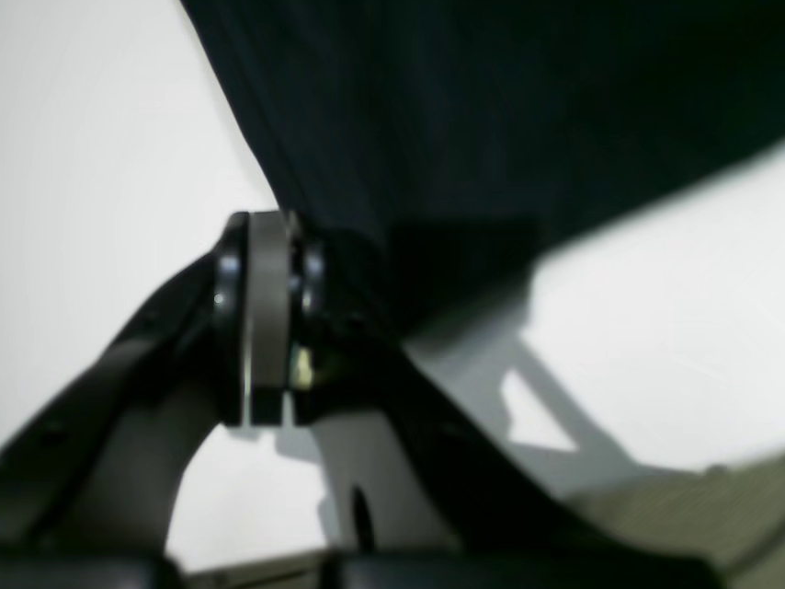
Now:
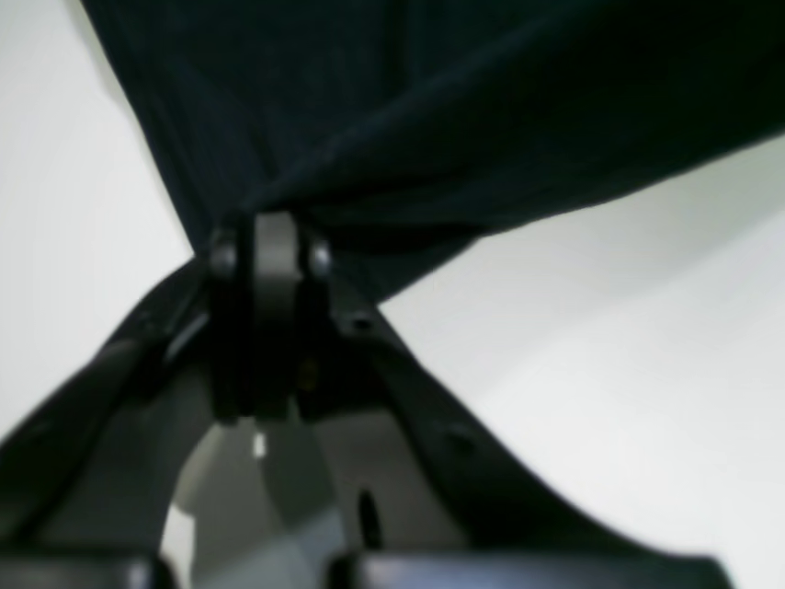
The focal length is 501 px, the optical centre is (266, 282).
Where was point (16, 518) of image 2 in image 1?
on the gripper
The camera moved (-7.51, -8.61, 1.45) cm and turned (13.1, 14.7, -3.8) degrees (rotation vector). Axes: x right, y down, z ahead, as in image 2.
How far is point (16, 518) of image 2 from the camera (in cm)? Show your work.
Match in image 1: it moves with the camera, so can't triangulate
Depth by eye ≈ 5.0 cm
